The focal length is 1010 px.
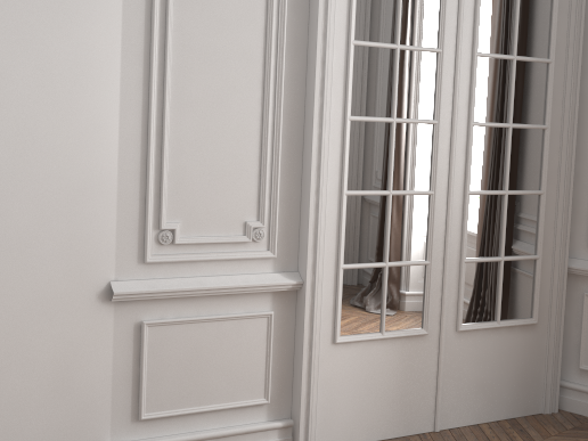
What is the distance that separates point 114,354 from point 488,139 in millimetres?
2034

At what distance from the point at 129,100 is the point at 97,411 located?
1.24 m

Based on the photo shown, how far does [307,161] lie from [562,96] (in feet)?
4.96

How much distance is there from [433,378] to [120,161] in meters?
1.87

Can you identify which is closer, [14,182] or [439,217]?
[14,182]

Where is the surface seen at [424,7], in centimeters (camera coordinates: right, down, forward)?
(60, -98, 458)

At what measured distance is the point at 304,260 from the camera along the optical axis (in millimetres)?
4426

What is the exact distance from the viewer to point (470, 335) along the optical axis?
4935 mm

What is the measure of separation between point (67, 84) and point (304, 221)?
3.86ft

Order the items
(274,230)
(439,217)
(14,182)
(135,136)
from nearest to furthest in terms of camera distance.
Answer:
(14,182) → (135,136) → (274,230) → (439,217)

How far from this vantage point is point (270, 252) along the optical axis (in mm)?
4399

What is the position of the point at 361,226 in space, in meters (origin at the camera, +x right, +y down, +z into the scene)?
(0.31, 0.03, 4.56)

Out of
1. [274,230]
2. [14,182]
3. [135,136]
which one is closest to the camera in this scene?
[14,182]

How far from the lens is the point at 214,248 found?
168 inches

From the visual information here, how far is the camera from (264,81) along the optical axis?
169 inches

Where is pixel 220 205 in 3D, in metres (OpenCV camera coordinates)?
(-0.30, -0.06, 4.27)

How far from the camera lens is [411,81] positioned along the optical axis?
4592 millimetres

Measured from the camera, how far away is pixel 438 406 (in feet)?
16.0

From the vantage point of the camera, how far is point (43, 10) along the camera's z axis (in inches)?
147

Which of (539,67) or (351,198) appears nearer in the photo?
(351,198)

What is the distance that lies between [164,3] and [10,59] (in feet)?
2.22

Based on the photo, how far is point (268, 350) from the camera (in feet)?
14.6

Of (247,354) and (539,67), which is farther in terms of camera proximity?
(539,67)
